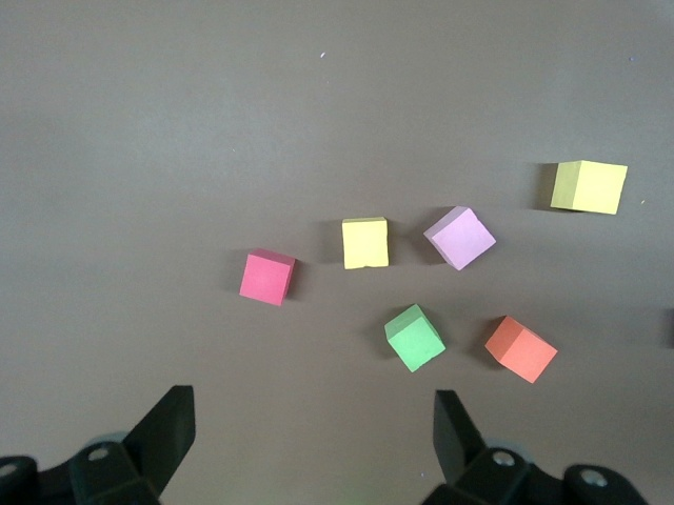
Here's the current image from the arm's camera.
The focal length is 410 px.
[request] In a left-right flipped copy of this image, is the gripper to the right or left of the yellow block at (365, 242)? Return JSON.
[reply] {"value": "right"}
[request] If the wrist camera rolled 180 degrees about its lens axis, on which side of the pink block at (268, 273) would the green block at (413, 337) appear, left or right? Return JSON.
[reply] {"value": "left"}
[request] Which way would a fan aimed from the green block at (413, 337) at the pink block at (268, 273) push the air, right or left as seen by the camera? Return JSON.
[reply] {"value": "left"}
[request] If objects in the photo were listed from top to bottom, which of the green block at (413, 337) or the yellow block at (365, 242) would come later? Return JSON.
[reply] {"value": "the green block"}
